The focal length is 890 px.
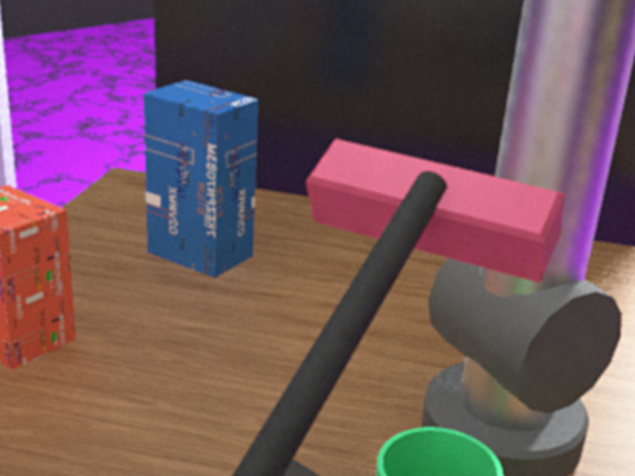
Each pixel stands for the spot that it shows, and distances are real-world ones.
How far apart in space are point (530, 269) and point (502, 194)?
2.8 cm

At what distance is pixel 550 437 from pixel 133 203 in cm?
58.4

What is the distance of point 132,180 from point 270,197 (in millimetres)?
170

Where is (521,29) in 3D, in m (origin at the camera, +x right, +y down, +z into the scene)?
(0.126, -0.129, 0.546)

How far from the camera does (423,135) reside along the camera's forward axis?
118.9 cm

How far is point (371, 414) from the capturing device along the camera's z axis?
2.305 ft

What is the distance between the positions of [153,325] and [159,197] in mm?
147

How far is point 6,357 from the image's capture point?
730 mm

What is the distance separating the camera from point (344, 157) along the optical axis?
13.12 inches

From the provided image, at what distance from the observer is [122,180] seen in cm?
109.7

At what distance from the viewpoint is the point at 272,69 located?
1203mm

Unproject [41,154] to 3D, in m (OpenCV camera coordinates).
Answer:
(-0.852, -0.258, 2.849)

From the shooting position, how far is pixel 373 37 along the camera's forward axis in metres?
1.15

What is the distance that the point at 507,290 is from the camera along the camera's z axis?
0.59m

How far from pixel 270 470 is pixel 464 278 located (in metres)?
0.41

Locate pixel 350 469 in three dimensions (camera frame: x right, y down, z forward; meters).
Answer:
(0.024, 0.167, 0.643)

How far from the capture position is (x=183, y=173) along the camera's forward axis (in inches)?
33.98
